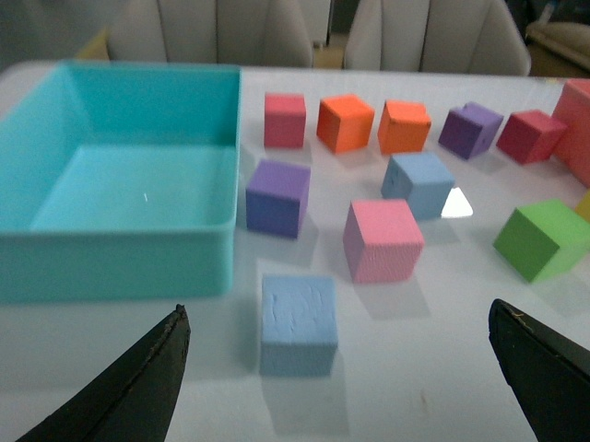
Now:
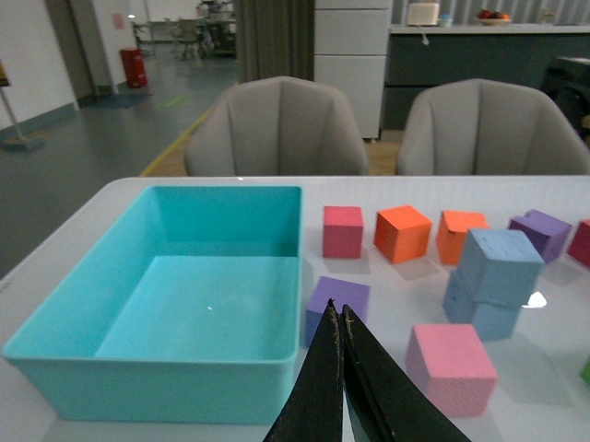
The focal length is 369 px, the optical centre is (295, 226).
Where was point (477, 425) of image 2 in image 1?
[404, 289]
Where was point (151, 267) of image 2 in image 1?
[76, 157]
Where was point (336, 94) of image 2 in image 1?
out of view
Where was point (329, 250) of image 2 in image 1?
[270, 139]
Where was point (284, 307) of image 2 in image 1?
[224, 193]
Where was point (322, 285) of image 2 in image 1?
[262, 167]
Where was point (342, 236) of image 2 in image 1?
[284, 124]
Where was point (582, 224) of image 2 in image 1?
[511, 116]
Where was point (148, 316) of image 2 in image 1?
[77, 205]
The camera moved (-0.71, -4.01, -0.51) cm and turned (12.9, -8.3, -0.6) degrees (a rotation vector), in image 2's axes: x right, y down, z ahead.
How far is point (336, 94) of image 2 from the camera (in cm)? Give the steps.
Same point in image 1: out of view, so can't triangulate
Depth by eye ≈ 94.8 cm
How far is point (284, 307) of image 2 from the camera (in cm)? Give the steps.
Same point in image 1: (224, 193)
Lens distortion: small
With the camera's turn undone = (224, 193) rotated by (-12.9, 8.3, 0.6) degrees = (278, 276)
Parallax in y = 276 − 307 = -31 px
Pixels from centre = 276 − 226 = 50 px
Depth = (focal length × move down − pixels from centre × move ahead) / parallax = (369 × (-4.01) − 50 × (-0.51)) / (-31) = (-1479.69 − (-25.5)) / (-31) = -1454.19 / (-31) = 46.9 cm
